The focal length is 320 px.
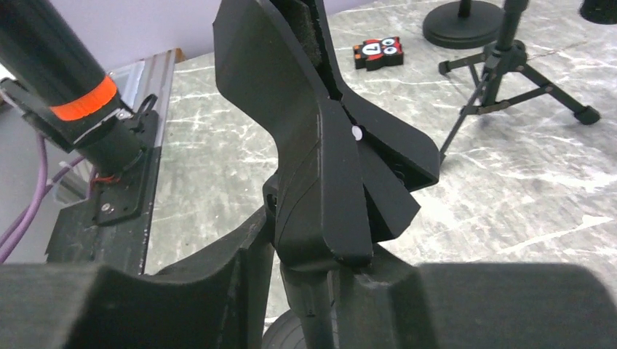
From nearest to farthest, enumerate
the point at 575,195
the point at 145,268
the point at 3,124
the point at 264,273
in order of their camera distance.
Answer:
the point at 264,273 < the point at 575,195 < the point at 145,268 < the point at 3,124

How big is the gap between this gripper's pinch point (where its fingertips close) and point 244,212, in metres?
0.213

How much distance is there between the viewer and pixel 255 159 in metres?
0.395

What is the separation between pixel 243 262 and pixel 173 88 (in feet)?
1.773

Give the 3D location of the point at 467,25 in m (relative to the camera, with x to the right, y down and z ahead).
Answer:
(0.222, -0.213, 0.453)

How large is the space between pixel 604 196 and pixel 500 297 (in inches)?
13.55

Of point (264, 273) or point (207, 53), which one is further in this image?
point (207, 53)

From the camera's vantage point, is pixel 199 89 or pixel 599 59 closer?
pixel 599 59

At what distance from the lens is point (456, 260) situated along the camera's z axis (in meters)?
0.273

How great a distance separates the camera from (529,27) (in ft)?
1.473

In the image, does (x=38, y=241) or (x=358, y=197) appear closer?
(x=358, y=197)

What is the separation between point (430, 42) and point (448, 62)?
0.086 metres

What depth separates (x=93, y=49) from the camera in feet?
1.949

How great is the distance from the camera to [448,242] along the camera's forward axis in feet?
0.923

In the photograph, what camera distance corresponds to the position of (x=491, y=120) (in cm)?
35.7

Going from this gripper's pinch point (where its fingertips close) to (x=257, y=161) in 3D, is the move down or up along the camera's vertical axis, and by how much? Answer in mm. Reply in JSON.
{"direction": "up", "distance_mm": 34}

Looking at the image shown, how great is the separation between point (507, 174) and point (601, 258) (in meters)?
0.099

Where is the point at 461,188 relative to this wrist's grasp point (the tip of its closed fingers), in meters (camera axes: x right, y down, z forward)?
(0.152, -0.003, 0.163)

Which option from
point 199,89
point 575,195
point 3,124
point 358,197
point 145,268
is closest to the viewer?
point 358,197

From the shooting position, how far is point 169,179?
40.5cm

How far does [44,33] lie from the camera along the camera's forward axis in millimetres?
285

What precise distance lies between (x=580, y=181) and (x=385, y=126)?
27.6cm

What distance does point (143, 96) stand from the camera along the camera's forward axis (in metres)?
0.539

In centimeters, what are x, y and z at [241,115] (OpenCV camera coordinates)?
(-10.5, -8.4, 45.7)

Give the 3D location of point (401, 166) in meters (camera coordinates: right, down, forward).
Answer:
(0.035, -0.003, 0.126)

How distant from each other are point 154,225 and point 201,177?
7.7 cm

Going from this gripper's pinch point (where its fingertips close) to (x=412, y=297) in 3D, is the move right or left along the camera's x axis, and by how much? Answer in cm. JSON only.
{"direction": "right", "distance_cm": 1.6}
